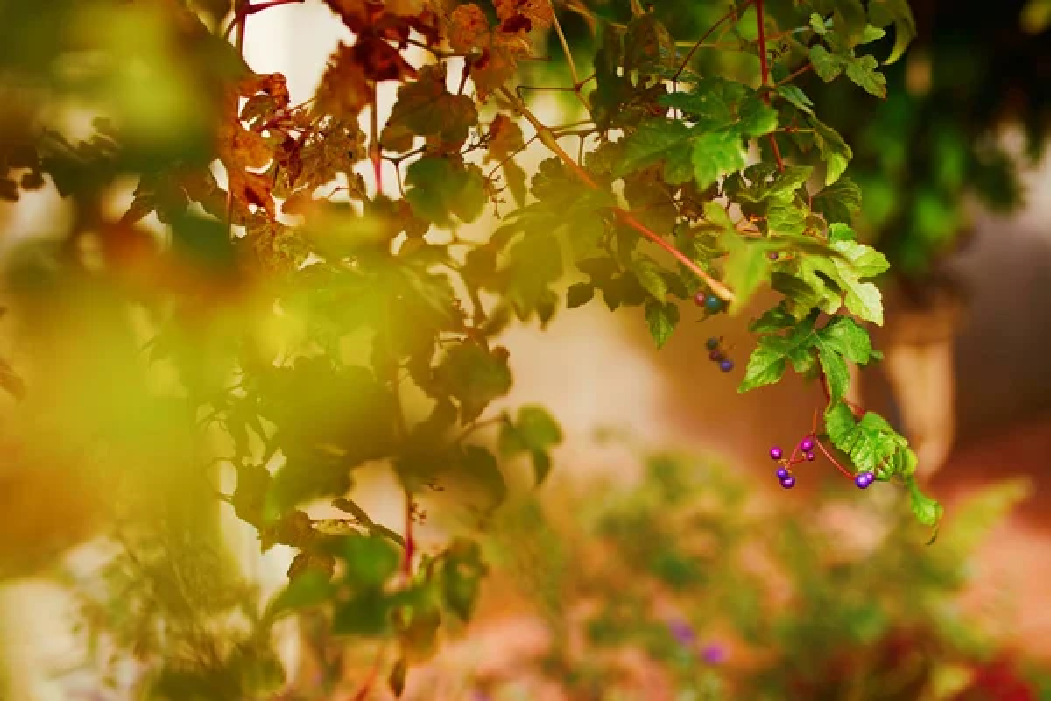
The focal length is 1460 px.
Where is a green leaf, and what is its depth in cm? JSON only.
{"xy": [724, 107], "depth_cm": 91.3}
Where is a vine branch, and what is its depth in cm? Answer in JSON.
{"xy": [617, 211], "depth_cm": 91.5}
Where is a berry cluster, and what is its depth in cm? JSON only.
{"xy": [810, 458], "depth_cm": 104.1}
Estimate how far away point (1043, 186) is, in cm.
418.7
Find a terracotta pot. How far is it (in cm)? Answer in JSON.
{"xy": [924, 365], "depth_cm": 347.1}
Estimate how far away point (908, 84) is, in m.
3.040
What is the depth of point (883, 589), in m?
2.633
